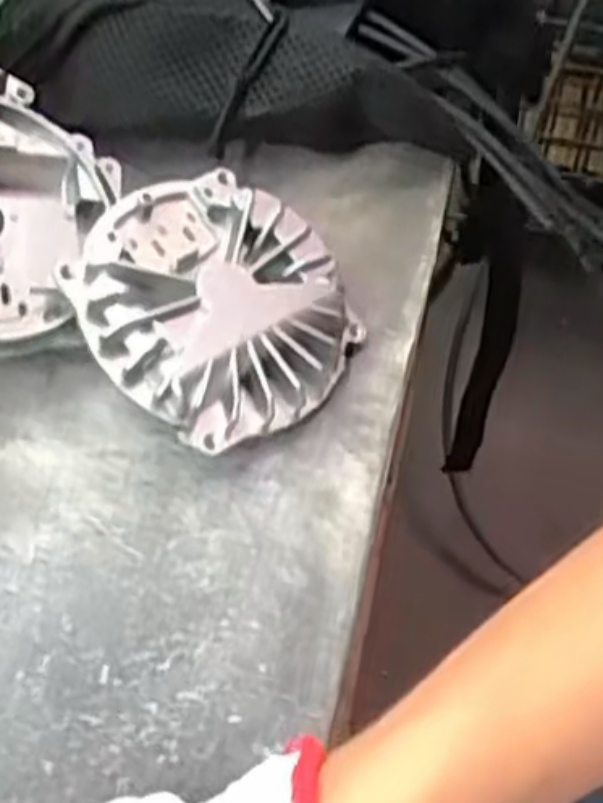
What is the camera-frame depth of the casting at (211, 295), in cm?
43.1
